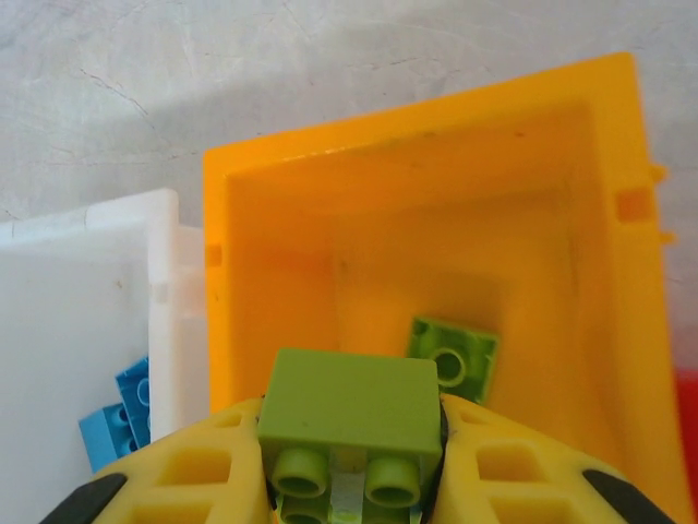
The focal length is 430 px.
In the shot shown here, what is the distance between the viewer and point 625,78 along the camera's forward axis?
93mm

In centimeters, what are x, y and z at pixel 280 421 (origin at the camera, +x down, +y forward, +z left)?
(2.5, 6.9, 1.0)

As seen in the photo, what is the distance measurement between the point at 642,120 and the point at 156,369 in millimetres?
149

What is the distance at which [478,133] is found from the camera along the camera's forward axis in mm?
109

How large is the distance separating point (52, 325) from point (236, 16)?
190 millimetres

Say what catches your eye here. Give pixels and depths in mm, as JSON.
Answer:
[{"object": "orange bin", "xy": [611, 218], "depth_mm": 93}]

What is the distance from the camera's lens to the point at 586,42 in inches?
6.57

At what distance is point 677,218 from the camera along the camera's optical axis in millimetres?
151

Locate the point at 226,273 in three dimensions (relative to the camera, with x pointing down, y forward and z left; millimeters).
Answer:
(3, 130, 36)

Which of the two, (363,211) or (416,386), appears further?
(363,211)

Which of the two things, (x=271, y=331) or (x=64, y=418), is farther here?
(x=64, y=418)

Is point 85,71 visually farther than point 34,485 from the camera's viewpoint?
Yes

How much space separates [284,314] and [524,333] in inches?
3.64

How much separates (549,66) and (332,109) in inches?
3.78

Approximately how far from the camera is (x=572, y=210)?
15.4cm

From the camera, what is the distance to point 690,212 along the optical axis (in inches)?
5.91

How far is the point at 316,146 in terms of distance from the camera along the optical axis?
12.1cm

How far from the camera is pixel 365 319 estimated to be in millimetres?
189
